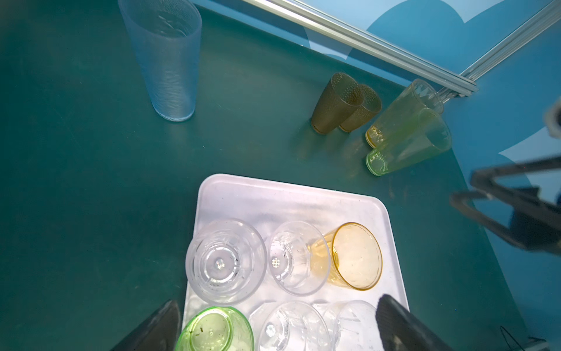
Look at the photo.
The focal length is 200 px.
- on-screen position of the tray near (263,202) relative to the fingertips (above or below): Above.
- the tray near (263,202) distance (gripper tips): 0.24m.
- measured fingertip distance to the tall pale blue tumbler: 0.27m.
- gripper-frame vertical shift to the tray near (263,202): Down: 0.07m.
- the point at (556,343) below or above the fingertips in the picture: Below.
